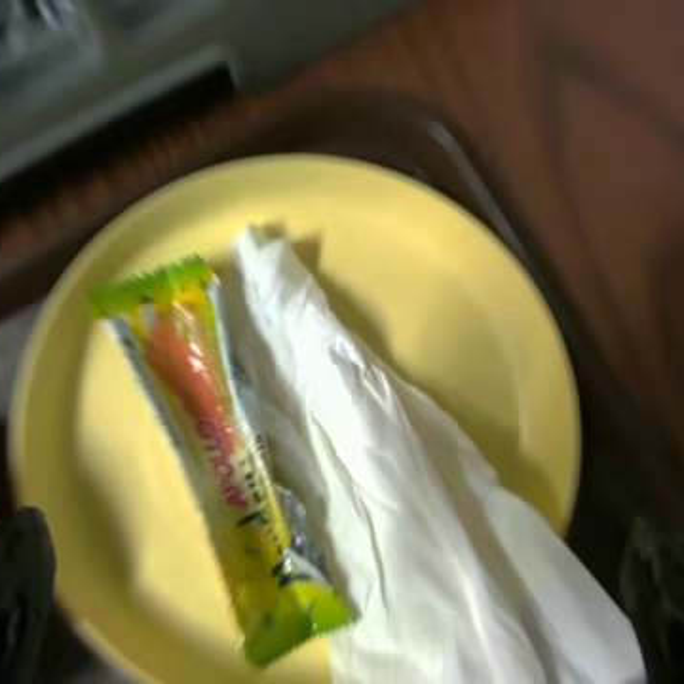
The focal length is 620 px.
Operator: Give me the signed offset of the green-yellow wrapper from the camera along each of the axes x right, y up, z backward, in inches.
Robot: (-2.3, 0.4, -8.2)
